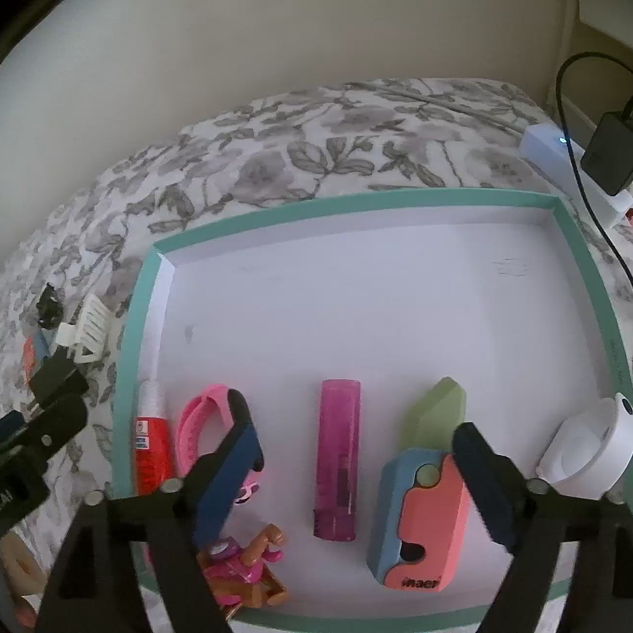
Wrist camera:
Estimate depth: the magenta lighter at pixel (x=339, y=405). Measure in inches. 5.6
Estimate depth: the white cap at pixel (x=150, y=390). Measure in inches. 6.0
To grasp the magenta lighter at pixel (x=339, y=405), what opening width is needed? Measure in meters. 0.019
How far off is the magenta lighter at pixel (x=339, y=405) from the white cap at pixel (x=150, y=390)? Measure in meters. 0.118
